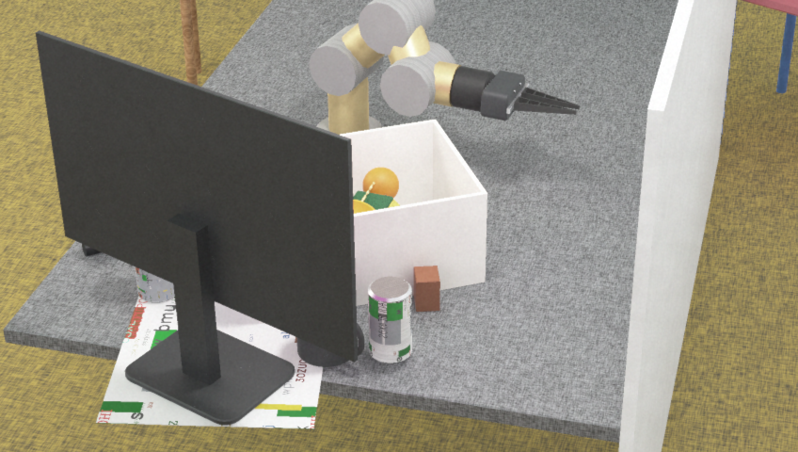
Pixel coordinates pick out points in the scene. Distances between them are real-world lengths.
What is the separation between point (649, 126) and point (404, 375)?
607 mm

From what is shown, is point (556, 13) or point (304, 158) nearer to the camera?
point (304, 158)

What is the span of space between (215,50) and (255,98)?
1.647 metres

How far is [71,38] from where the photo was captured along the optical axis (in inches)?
189.55

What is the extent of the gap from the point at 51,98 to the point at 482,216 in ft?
2.290

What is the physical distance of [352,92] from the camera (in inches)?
112.94

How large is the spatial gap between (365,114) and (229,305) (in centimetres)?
75.2

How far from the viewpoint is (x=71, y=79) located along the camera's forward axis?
2241mm

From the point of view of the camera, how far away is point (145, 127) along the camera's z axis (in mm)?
2190

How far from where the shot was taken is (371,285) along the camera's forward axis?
235.1cm

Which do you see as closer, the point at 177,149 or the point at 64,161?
the point at 177,149

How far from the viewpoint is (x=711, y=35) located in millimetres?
2906

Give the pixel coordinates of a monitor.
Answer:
[205, 218]

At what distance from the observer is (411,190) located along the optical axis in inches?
108.01

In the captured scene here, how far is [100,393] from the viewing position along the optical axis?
3327 mm

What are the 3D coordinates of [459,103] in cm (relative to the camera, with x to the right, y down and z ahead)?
(10.6, -21.4, 271.9)

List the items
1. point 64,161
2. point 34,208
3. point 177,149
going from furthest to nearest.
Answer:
point 34,208 > point 64,161 > point 177,149

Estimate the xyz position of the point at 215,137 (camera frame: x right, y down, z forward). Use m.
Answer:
(-0.249, -0.119, 2.111)

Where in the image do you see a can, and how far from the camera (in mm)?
(390, 319), 2338 mm
